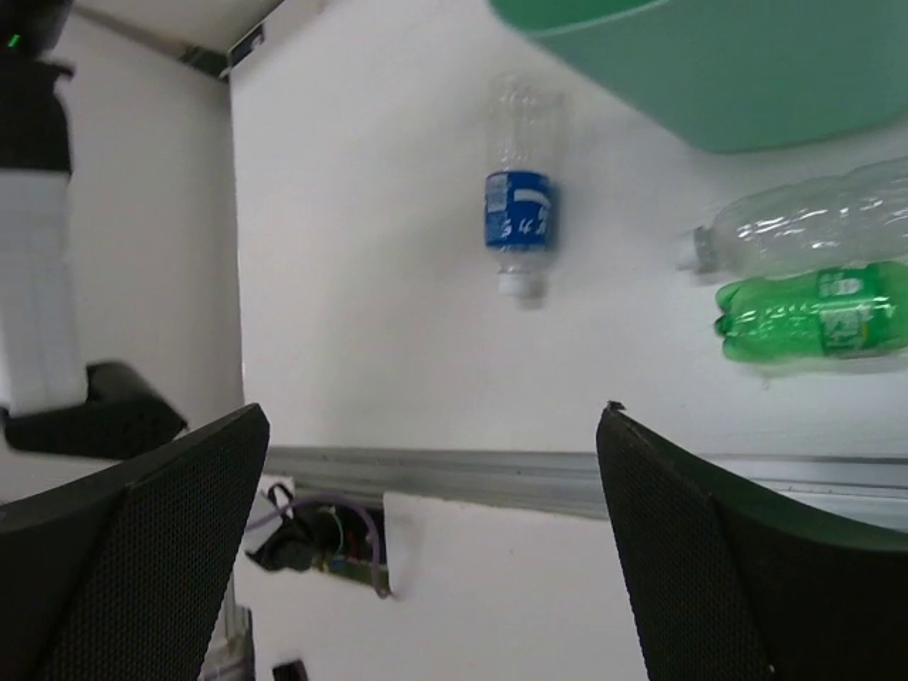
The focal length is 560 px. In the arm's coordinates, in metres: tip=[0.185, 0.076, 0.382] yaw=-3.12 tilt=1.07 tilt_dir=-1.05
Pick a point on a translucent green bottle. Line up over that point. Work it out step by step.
Translucent green bottle: at (816, 312)
Spot straight below the gripper: (761, 371)
Offset right in the picture: about 0.045 m
Offset up in the picture: about 0.041 m
Picture right, in the arm's axes = (cos(yaw), sin(yaw)) = (cos(-3.12), sin(-3.12)) = (-1.000, -0.022)
Picture up, in the arm's axes = (-sin(yaw), cos(yaw)) = (0.022, -1.000)
Move = offset right * picture right + offset up * picture up = 0.045 * (-1.000, -0.022) + 0.041 * (0.022, -1.000) = (-0.044, -0.042) m
New position = tip + move = (0.185, 0.076) + (-0.044, -0.042) = (0.141, 0.034) m
Length of the move = sqrt((-0.044)^2 + (-0.042)^2) = 0.061 m
Already lined up (within 0.02 m)? 0.061 >= 0.02, so no
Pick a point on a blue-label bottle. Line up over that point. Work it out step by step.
Blue-label bottle: at (519, 213)
Spot straight below the gripper: (761, 371)
Offset right in the picture: about -0.192 m
Offset up in the picture: about 0.139 m
Picture right, in the arm's axes = (cos(yaw), sin(yaw)) = (cos(-3.12), sin(-3.12)) = (-1.000, -0.022)
Picture up, in the arm's axes = (-sin(yaw), cos(yaw)) = (0.022, -1.000)
Move = offset right * picture right + offset up * picture up = -0.192 * (-1.000, -0.022) + 0.139 * (0.022, -1.000) = (0.195, -0.135) m
New position = tip + move = (0.185, 0.076) + (0.195, -0.135) = (0.380, -0.059) m
Length of the move = sqrt(0.195^2 + (-0.135)^2) = 0.237 m
Already lined up (within 0.02 m)? 0.237 >= 0.02, so no
